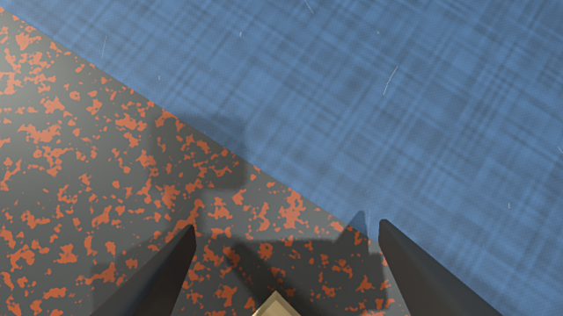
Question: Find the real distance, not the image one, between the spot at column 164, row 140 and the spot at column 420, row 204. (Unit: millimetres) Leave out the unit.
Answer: 123

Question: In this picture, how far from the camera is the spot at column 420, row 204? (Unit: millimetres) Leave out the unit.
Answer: 148

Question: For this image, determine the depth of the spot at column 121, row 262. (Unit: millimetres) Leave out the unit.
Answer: 141

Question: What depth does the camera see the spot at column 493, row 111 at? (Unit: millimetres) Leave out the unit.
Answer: 156

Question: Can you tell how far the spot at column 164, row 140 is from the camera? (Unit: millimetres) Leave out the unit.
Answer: 149

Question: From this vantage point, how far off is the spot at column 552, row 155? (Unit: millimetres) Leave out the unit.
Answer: 153

